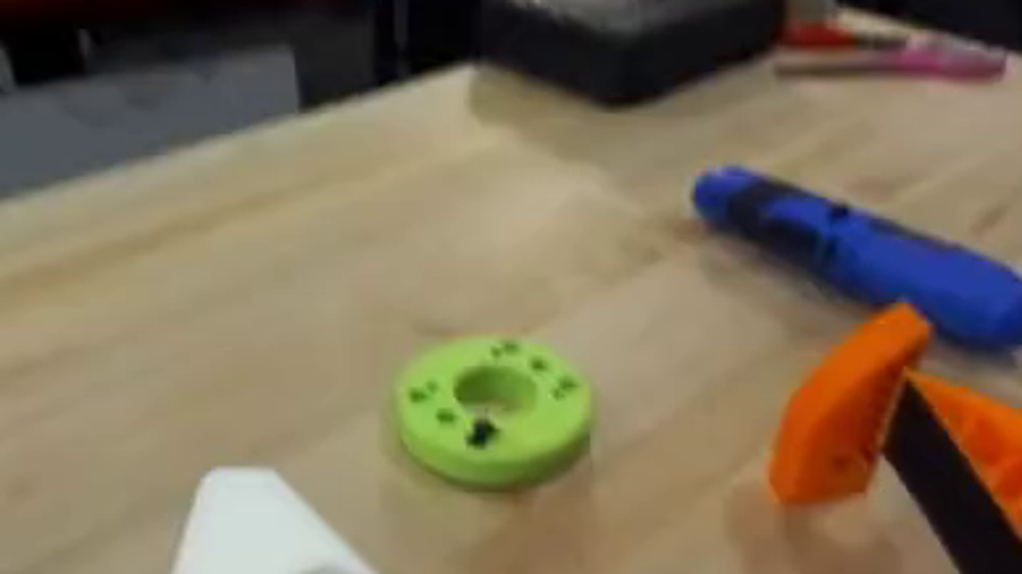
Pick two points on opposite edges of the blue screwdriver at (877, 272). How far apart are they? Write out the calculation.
Actual size: about 4.3 cm
Edge pixels: (865, 301), (897, 226)
Size in the image = sqrt((897 - 865)^2 + (301 - 226)^2) = 82 px
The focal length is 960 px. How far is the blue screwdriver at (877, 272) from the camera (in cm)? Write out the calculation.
Depth = focal length * actual size / size in the image = 960 * 4.3 / 82 = 50.3 cm
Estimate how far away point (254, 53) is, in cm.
159.3
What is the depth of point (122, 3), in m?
1.388
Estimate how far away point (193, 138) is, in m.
1.579
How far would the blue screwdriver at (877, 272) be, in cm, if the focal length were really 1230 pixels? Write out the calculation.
Depth = focal length * actual size / size in the image = 1230 * 4.3 / 82 = 64.5 cm
